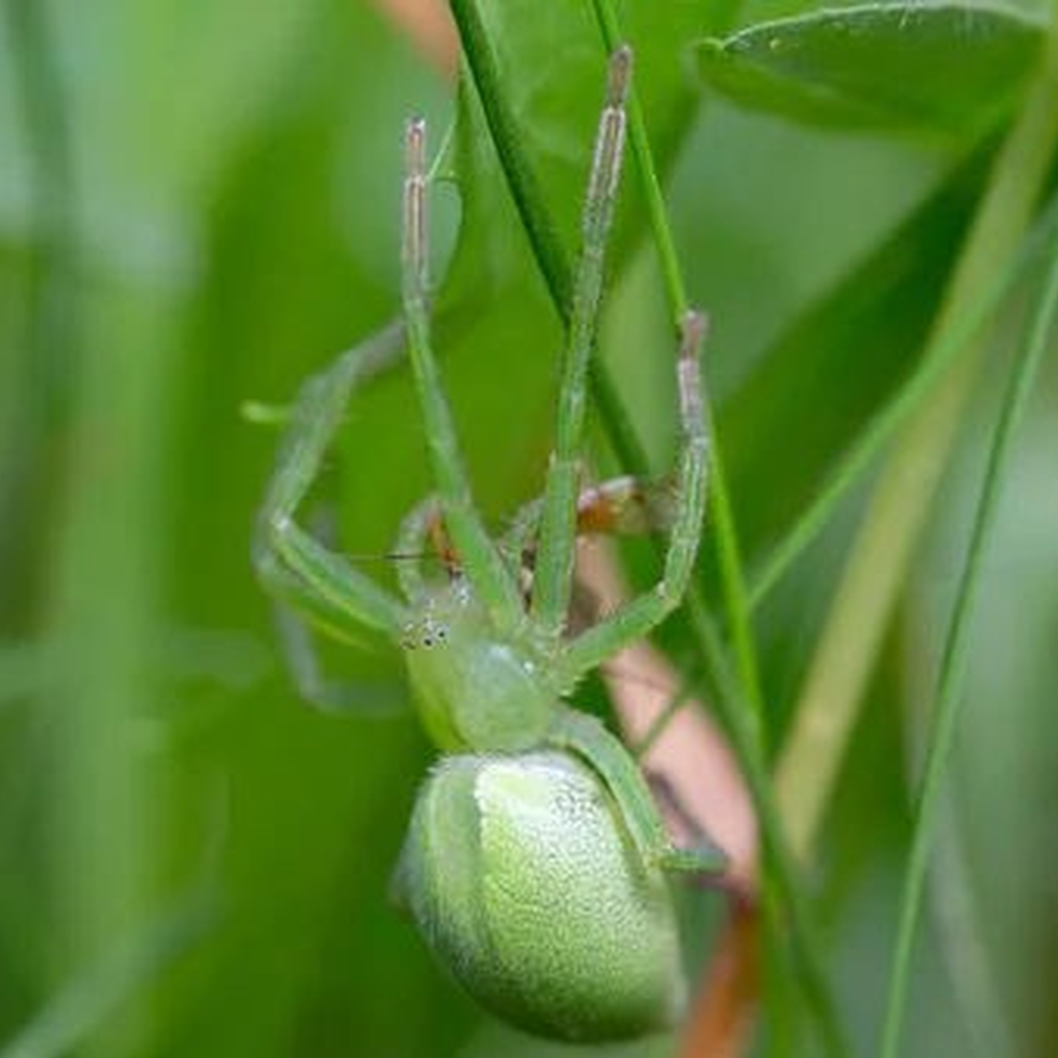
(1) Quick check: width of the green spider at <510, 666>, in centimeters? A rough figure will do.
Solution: 1 centimeter
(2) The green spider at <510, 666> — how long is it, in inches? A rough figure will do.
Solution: 1 inch
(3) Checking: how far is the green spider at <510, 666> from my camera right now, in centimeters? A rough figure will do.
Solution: 9 centimeters
